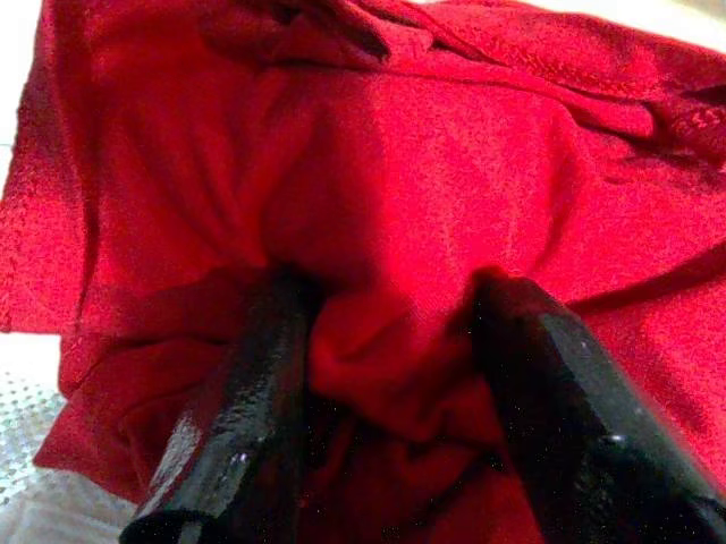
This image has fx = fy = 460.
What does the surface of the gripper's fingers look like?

The gripper's fingers have a shiny, glossy surface with bright reflections.

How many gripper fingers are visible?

Two

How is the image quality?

Grainy, with strong contrast

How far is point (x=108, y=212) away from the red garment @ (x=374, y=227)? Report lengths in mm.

62 millimetres

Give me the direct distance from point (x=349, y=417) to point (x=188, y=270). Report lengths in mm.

47 millimetres

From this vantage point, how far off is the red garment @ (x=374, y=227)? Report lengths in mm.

78 millimetres

